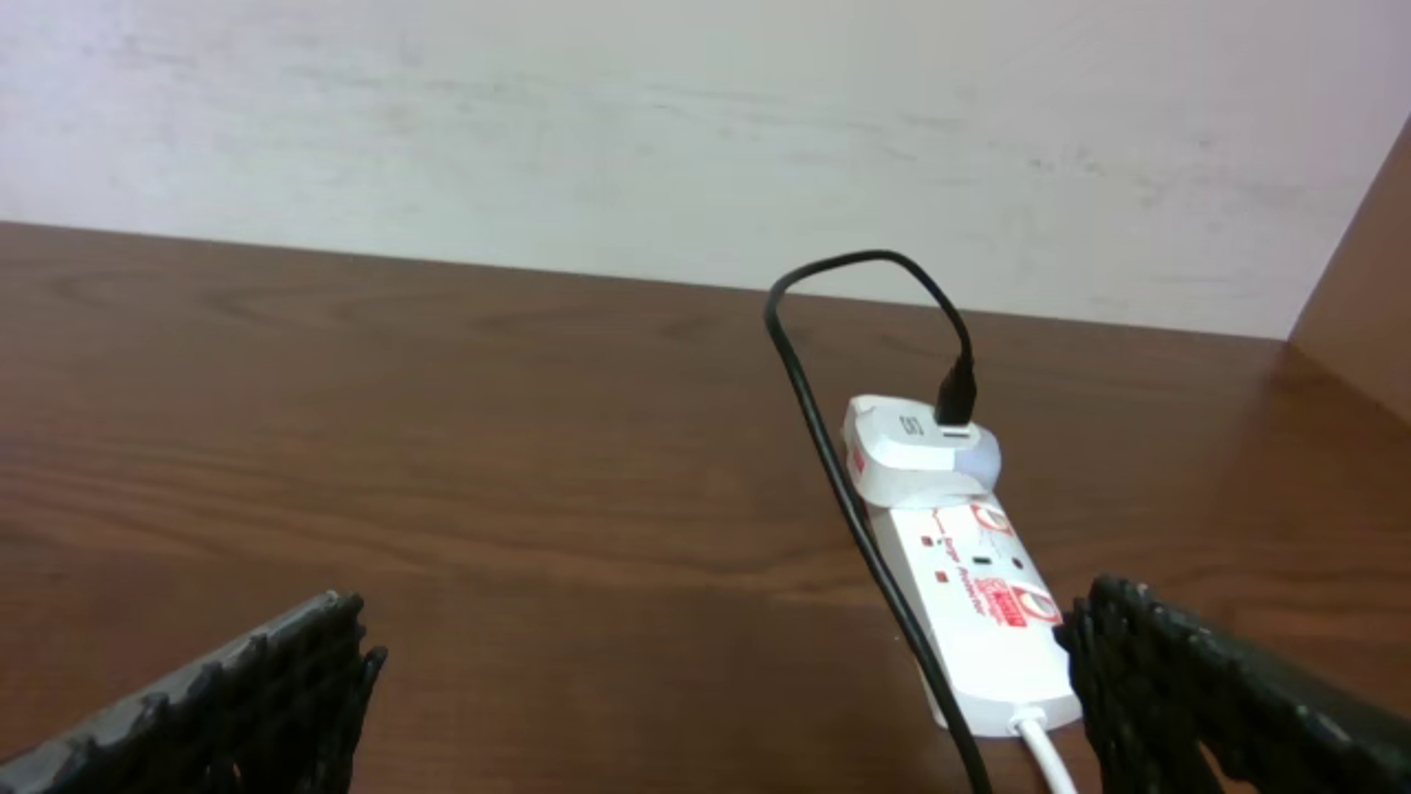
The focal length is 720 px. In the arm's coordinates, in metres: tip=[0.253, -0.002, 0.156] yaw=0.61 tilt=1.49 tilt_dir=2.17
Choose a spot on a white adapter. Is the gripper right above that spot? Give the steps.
White adapter: pixel (922, 466)
Spot straight below the gripper: below the image
Error right in the image ≈ 0.116 m
Error up in the image ≈ 0.217 m
Image right, in the arm's axes = (cos(yaw), sin(yaw)) = (cos(0.61), sin(0.61)) = (0.820, 0.573)
Image up, in the arm's axes = (-sin(yaw), cos(yaw)) = (-0.573, 0.820)
Move = error right * image right + error up * image up = 0.116 * (0.820, 0.573) + 0.217 * (-0.573, 0.820) = (-0.029, 0.244) m
Goal = tip + move = (0.253, -0.002) + (-0.029, 0.244) = (0.224, 0.242) m
Length of the move = sqrt((-0.029)^2 + 0.244^2) = 0.246 m
Lined up (within 0.02 m)? 0.246 >= 0.02, so no
